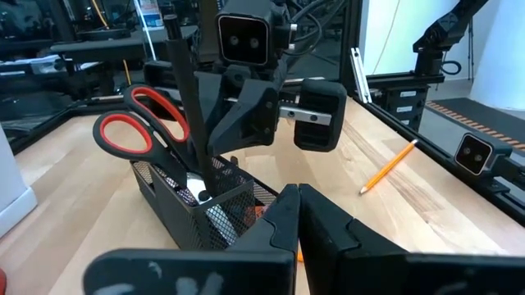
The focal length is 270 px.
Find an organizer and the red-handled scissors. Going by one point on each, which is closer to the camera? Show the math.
Organizer: pixel (207, 225), depth ≈ 19.5 cm
Red-handled scissors: pixel (157, 155), depth ≈ 23.5 cm
Compare the depths: 19.5 < 23.5
Answer: organizer
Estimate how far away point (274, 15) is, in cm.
22.9
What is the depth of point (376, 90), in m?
0.75
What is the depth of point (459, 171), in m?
0.36
